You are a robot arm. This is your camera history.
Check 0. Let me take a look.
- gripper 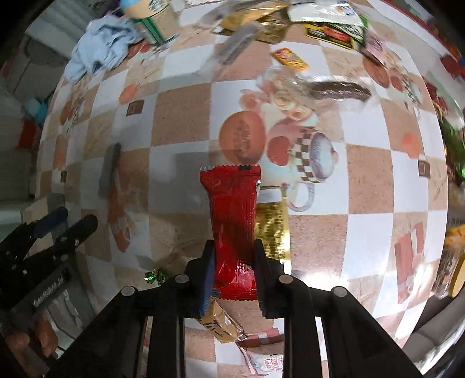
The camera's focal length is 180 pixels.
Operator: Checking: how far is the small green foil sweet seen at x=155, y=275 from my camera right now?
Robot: Roughly 6.1 inches.
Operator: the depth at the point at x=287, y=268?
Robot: Roughly 5.2 inches.
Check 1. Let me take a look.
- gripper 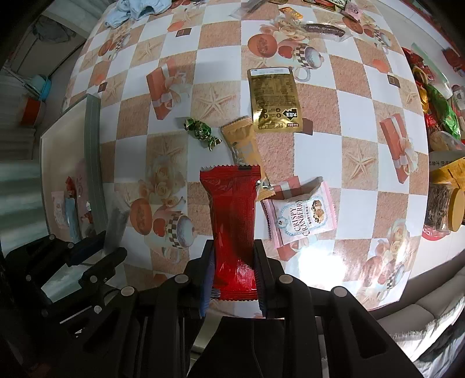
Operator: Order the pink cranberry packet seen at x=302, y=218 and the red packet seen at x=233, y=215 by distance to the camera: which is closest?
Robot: The red packet.
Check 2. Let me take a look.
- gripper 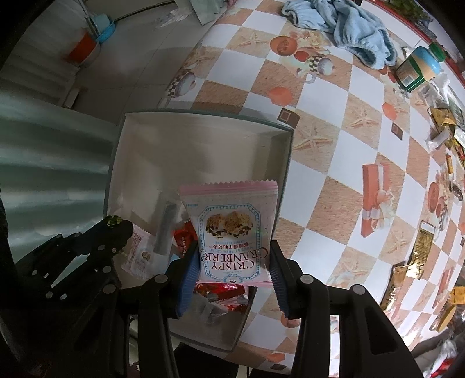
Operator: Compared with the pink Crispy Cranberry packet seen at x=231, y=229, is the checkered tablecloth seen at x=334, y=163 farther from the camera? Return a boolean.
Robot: True
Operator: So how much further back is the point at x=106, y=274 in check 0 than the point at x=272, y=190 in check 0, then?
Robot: Roughly 1.1 inches.
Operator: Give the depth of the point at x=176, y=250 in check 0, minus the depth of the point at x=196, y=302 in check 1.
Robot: 3.4 inches.
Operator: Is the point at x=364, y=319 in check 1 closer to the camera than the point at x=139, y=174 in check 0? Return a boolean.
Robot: True
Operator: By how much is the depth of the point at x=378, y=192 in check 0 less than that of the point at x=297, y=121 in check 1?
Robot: 2.3 inches.
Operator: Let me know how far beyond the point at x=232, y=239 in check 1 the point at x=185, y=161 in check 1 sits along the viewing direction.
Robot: Roughly 3.9 inches.
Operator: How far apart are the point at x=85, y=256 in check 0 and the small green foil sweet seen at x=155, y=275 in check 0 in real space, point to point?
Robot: Roughly 5.0 inches.
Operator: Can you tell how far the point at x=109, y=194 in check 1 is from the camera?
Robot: Roughly 8.9 inches.
